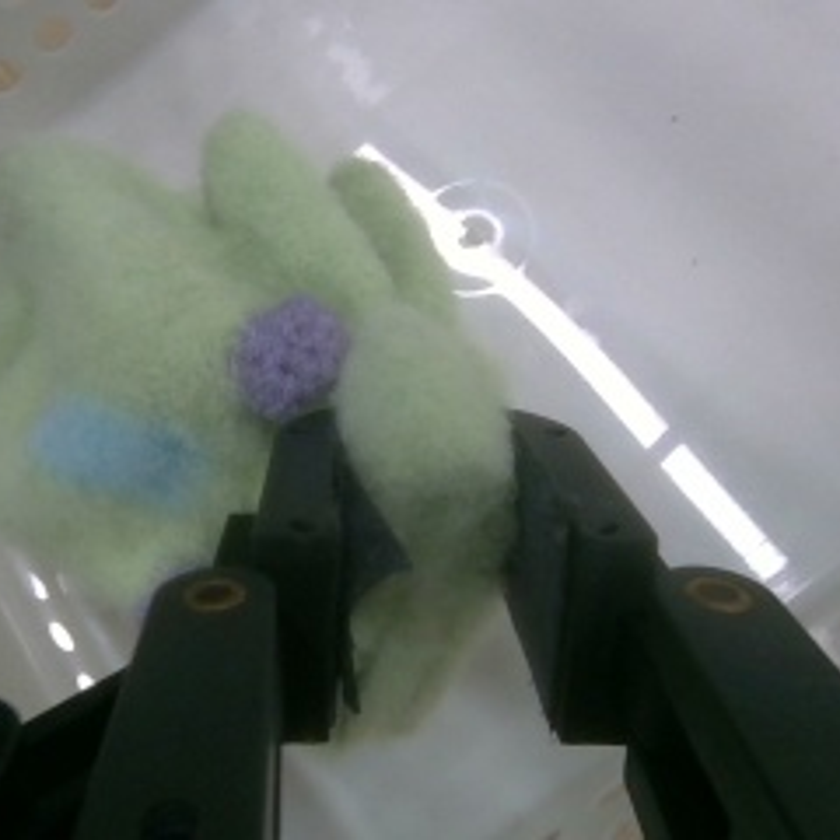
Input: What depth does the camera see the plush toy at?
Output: ~0.089 metres
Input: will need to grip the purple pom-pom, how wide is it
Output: ~0.014 metres
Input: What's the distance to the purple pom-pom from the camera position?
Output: ~0.089 metres
